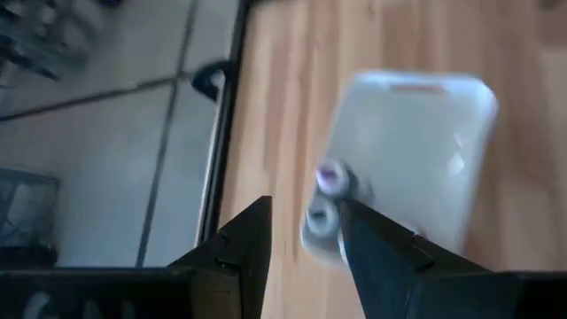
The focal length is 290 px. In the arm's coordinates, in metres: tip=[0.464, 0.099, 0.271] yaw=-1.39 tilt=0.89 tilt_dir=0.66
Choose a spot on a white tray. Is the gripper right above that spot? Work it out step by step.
White tray: at (414, 118)
Going straight down, the gripper lands at: (411, 261)
Offset right in the picture ≈ 0.033 m
Offset up in the picture ≈ 0.157 m
Picture right, in the arm's axes = (cos(yaw), sin(yaw)) = (cos(-1.39), sin(-1.39)) = (0.180, -0.984)
Picture up, in the arm's axes = (-sin(yaw), cos(yaw)) = (0.984, 0.180)
Move = offset right × picture right + offset up × picture up = 0.033 × (0.180, -0.984) + 0.157 × (0.984, 0.180) = (0.160, -0.004) m
Goal = tip + move = (0.464, 0.099) + (0.160, -0.004) = (0.624, 0.095) m
Length of the move = √(0.160² + (-0.004)²) = 0.160 m
Lined up (within 0.02 m)? 0.160 ≥ 0.02, so no
